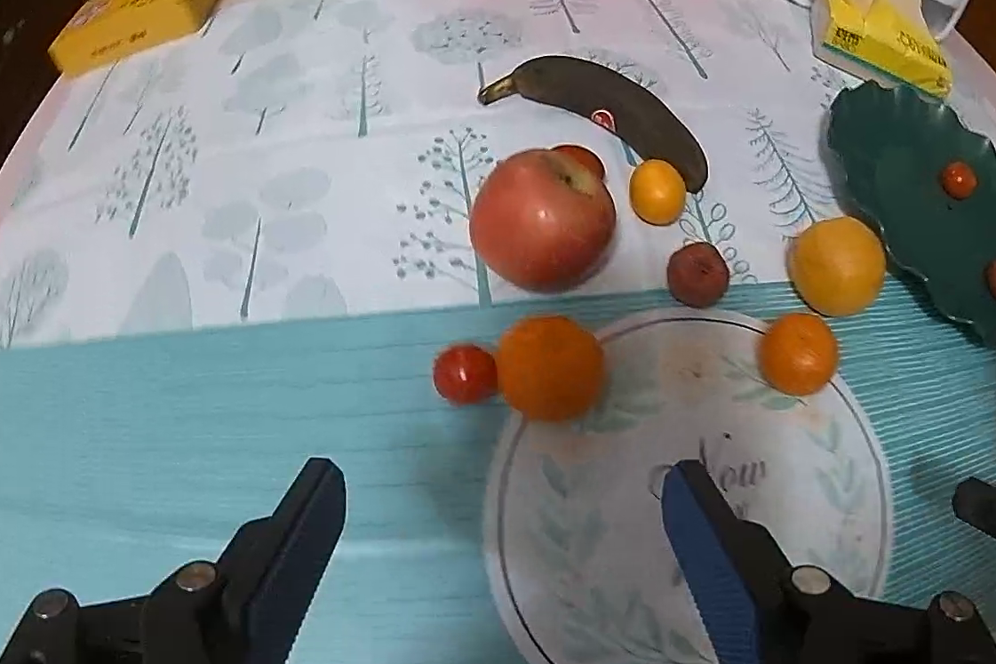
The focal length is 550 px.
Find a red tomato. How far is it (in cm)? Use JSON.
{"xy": [463, 373], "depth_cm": 22.5}
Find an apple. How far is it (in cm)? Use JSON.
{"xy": [542, 213], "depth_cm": 22.6}
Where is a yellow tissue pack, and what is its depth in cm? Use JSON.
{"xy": [867, 25], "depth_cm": 33.3}
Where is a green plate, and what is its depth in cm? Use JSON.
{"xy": [892, 141], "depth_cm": 32.5}
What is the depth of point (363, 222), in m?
0.292
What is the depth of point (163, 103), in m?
0.359
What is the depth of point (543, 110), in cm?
33.3
